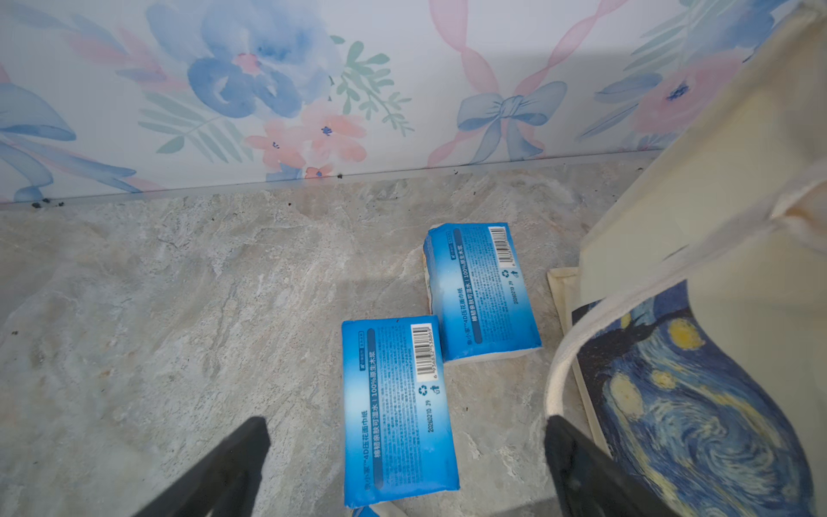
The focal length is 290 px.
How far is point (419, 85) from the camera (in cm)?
32.9
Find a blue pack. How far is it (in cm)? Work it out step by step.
Position in the image: (400, 456)
Edge pixels: (344, 415), (447, 407)
Size in pixels = √((447 - 344)² + (415 - 407)²) = 103 px
Real size ≈ 8.3 cm
Depth = focal length × real size / size in pixels = 290 × 8.3 / 103 = 23.4 cm
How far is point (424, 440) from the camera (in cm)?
22.8
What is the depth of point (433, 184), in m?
0.41
